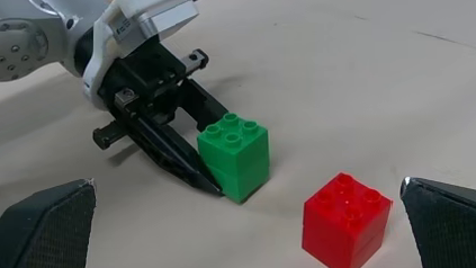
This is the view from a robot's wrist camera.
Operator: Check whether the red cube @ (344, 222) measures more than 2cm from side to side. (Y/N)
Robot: Y
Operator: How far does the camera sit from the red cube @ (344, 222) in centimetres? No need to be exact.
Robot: 21cm
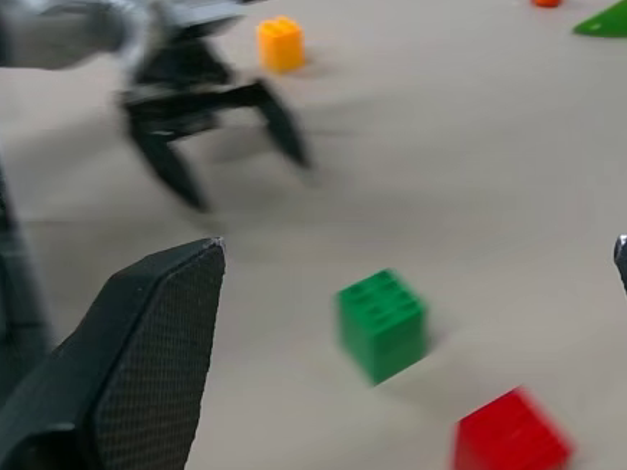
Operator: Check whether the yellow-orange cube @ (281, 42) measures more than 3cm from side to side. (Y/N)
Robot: Y
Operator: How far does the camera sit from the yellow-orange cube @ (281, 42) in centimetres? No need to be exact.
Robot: 50cm
